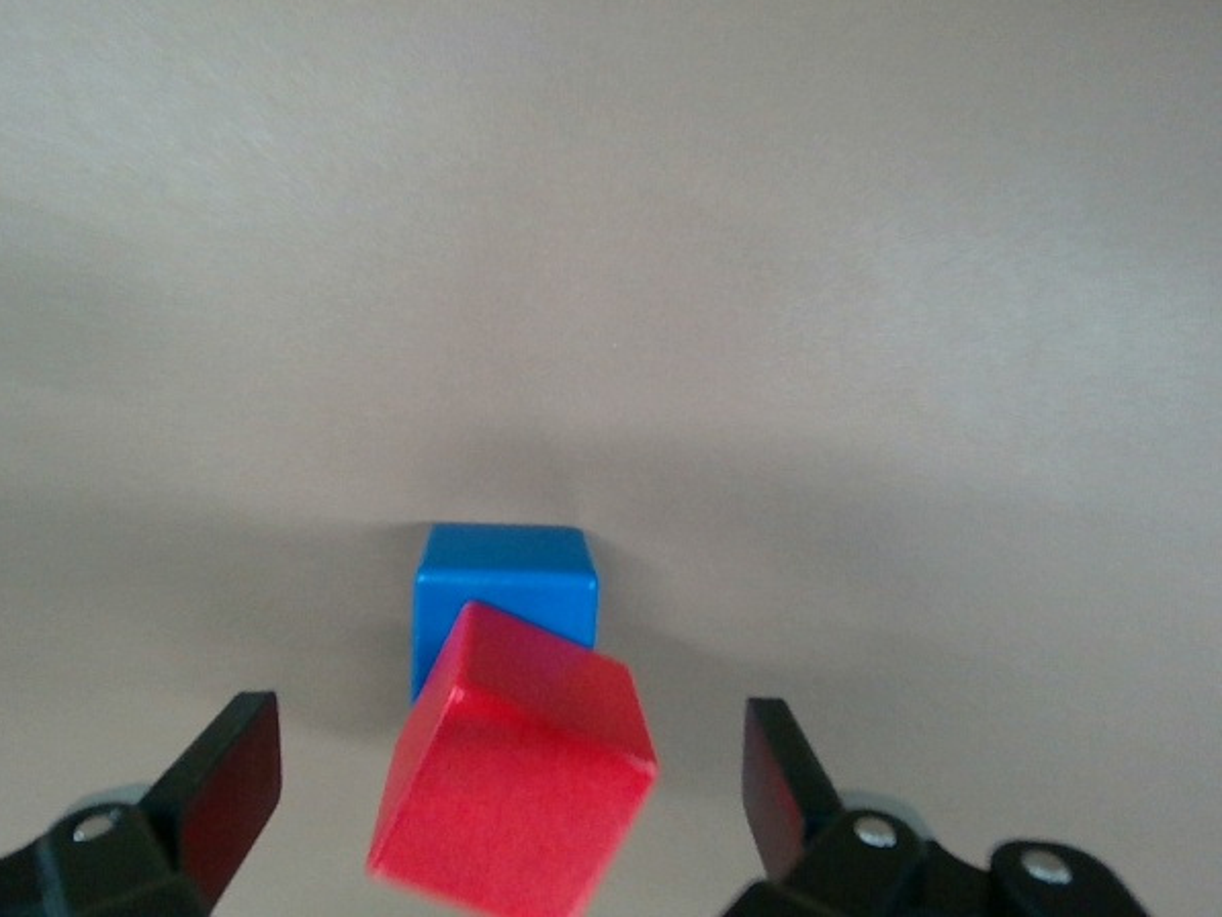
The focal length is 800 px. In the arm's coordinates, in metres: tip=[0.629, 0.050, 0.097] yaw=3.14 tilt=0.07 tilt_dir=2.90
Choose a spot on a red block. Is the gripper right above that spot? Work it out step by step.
Red block: pixel (510, 770)
Where the gripper would land: (520, 717)
Error right in the picture ≈ -0.002 m
Error up in the picture ≈ -0.011 m
Picture right, in the arm's axes = (cos(yaw), sin(yaw)) = (cos(3.14), sin(3.14)) = (-1.000, 0.002)
Picture up, in the arm's axes = (-sin(yaw), cos(yaw)) = (-0.002, -1.000)
Move = error right × picture right + error up × picture up = -0.002 × (-1.000, 0.002) + (-0.011) × (-0.002, -1.000) = (0.002, 0.011) m
New position = tip + move = (0.629, 0.050) + (0.002, 0.011) = (0.631, 0.061) m
Length of the move = √(0.002² + 0.011²) = 0.011 m
Lined up (within 0.02 m)? 0.011 < 0.02, so yes
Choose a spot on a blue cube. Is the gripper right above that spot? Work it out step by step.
Blue cube: pixel (506, 586)
Where the gripper would land: (520, 717)
Error right in the picture ≈ -0.002 m
Error up in the picture ≈ 0.011 m
Picture right, in the arm's axes = (cos(yaw), sin(yaw)) = (cos(3.14), sin(3.14)) = (-1.000, 0.002)
Picture up, in the arm's axes = (-sin(yaw), cos(yaw)) = (-0.002, -1.000)
Move = error right × picture right + error up × picture up = -0.002 × (-1.000, 0.002) + 0.011 × (-0.002, -1.000) = (0.002, -0.011) m
New position = tip + move = (0.629, 0.050) + (0.002, -0.011) = (0.631, 0.039) m
Length of the move = √(0.002² + (-0.011)²) = 0.011 m
Lined up (within 0.02 m)? 0.011 < 0.02, so yes
